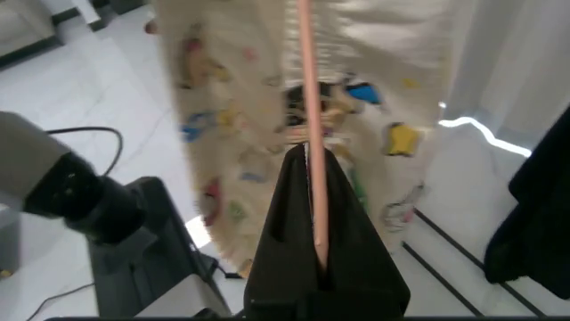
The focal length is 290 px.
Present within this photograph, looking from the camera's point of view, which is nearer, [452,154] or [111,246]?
[111,246]

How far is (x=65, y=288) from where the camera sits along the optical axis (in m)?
1.215

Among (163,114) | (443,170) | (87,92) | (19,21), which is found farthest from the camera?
(19,21)

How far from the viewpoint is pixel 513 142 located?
4.004ft

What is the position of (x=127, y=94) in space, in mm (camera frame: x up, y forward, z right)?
(477, 2078, -1116)

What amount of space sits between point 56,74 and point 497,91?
3.272 meters

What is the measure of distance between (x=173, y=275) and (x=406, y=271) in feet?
3.067

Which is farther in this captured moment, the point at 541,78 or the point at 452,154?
the point at 452,154

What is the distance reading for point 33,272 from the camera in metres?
1.306

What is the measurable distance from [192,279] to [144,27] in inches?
115.76

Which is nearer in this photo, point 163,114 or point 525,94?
point 525,94

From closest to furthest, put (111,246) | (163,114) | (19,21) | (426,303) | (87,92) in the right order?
(111,246)
(426,303)
(163,114)
(87,92)
(19,21)

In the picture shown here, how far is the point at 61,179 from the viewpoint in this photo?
1.069 ft

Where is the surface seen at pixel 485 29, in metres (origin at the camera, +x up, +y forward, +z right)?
(0.484, 1.054, 0.763)

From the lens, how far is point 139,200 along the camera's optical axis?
45.0cm

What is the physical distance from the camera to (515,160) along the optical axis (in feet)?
3.984

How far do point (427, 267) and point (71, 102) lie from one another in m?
2.587

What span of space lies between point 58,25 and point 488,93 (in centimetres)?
420.4

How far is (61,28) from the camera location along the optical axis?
3210 millimetres

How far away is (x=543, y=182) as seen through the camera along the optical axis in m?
0.538

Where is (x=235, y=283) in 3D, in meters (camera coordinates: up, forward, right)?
(-0.478, 1.110, -0.178)

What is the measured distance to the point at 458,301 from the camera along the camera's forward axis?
962 millimetres

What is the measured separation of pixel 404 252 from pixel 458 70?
0.794 metres
